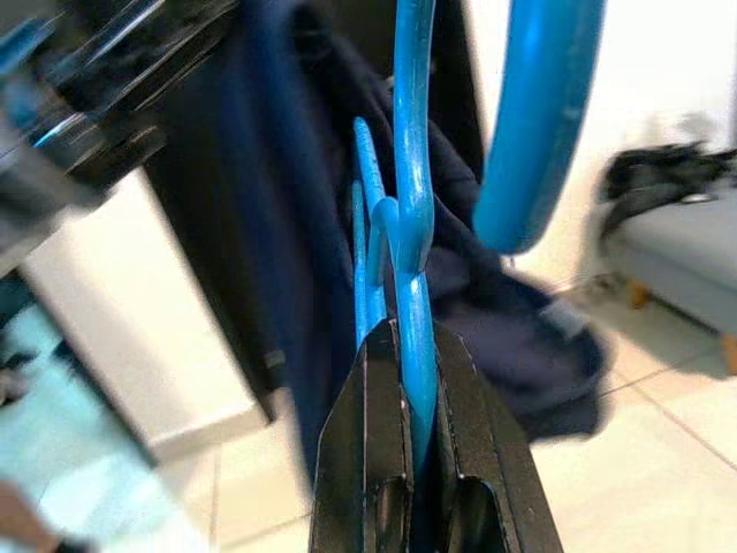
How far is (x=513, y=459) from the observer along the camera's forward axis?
0.220 feet

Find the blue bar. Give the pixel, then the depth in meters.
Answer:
[412, 288], 0.084 meters

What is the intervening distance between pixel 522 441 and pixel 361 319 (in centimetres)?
6.6

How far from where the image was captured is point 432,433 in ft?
0.24

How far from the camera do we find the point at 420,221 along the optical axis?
82 millimetres

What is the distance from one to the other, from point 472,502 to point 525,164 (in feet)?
0.16

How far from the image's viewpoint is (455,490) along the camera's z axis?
0.211ft

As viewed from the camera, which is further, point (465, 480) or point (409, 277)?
point (409, 277)

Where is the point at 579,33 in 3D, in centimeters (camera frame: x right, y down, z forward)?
(2.8, -3.0, 6.1)

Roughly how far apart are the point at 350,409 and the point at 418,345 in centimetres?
1.5

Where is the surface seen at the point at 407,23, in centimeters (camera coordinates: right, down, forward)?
(0.7, -4.5, 8.5)

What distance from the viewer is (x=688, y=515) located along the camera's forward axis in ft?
2.85

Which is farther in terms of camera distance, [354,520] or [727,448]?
[727,448]

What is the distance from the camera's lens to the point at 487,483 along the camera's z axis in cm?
6.3

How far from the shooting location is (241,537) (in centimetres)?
100.3

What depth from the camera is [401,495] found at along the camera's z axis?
0.203 feet

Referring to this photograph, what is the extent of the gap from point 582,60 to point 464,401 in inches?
2.07
